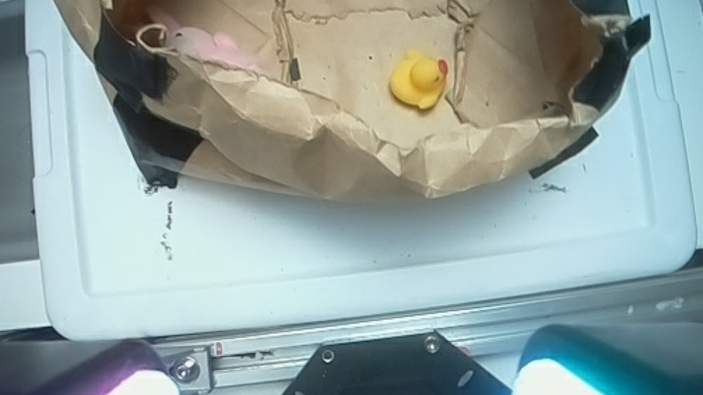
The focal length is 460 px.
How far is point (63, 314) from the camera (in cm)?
28.6
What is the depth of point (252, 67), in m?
0.286
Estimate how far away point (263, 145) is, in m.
0.175
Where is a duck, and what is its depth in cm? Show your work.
Pixel: (419, 77)
Opposite edges: (409, 105), (427, 56)
Apparent span = sqrt((427 - 409)**2 + (105 - 56)**2) = 52 px
Physical span ~ 3.0 cm
Distance = focal length * physical span / apparent span = 460 * 3.0 / 52 = 26.5 cm
